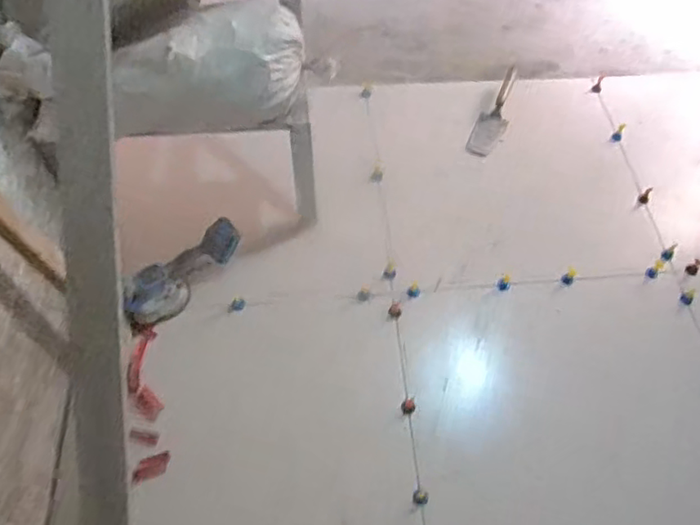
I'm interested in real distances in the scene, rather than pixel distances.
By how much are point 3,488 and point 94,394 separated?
309mm

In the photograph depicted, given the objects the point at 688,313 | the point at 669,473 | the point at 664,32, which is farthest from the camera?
the point at 664,32

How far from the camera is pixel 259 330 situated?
4.968 ft

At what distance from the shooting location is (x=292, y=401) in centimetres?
146.6

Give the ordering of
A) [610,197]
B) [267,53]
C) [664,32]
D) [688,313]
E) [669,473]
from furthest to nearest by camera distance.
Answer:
1. [664,32]
2. [610,197]
3. [688,313]
4. [669,473]
5. [267,53]

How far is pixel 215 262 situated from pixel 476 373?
2.248 feet

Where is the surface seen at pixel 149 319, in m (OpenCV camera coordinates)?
(-0.457, 0.131, 1.452)

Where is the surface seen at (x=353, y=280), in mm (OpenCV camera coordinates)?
(12, 45, 1543)

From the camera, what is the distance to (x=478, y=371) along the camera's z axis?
1424mm

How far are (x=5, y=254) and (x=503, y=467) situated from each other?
1.095 m

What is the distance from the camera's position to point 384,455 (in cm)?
136.7

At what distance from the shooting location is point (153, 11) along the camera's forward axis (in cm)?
114.1

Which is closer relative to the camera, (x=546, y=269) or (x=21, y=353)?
(x=21, y=353)

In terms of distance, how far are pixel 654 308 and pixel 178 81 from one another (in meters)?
1.222

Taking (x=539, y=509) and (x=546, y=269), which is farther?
(x=546, y=269)

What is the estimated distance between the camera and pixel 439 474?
51.34 inches

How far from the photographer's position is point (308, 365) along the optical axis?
4.879ft

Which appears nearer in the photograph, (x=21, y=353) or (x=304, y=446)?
(x=21, y=353)

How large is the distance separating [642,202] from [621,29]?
2.415 feet

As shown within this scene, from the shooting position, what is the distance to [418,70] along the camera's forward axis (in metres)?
1.938

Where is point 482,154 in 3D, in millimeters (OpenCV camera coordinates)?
(396, -319, 1784)

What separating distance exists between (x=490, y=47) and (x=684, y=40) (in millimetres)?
693

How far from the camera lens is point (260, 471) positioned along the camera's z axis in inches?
55.34
